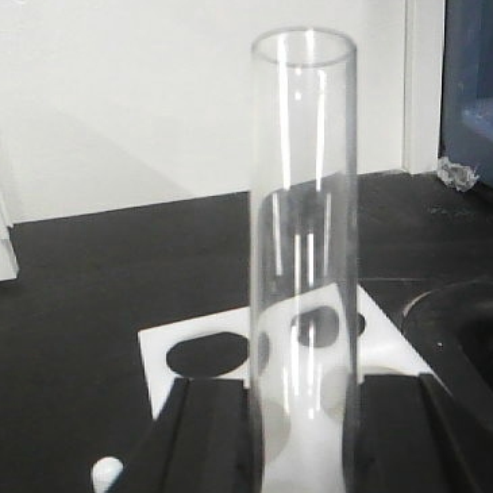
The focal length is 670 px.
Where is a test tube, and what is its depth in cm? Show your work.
Location: (304, 176)
Edge pixels: (251, 309), (355, 309)
Apparent span = 355 - 251 = 104 px
True span ≈ 1.7 cm
Depth = focal length · true span / apparent span = 670 · 1.7 / 104 = 11.0 cm
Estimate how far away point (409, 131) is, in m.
0.528
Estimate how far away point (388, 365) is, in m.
0.176
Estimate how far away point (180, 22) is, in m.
0.462
